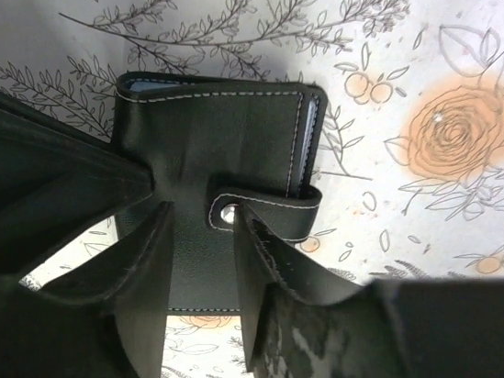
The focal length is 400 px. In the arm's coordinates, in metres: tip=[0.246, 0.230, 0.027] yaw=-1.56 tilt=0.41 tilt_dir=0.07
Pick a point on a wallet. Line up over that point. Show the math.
Wallet: at (222, 134)
Going straight down, the gripper lands at: (204, 200)
Offset right in the image: about 0.007 m
Offset up in the image: about 0.028 m
Image right, in the arm's axes = (cos(yaw), sin(yaw)) = (cos(-1.56), sin(-1.56)) = (0.011, -1.000)
Image up, in the arm's axes = (-sin(yaw), cos(yaw)) = (1.000, 0.011)
Move = offset right * image right + offset up * image up = 0.007 * (0.011, -1.000) + 0.028 * (1.000, 0.011) = (0.028, -0.007) m
Target = tip + move = (0.246, 0.230) + (0.028, -0.007) = (0.274, 0.223) m
Length of the move = sqrt(0.028^2 + (-0.007)^2) = 0.029 m
Lined up to begin with (within 0.02 m)? 0.029 >= 0.02, so no
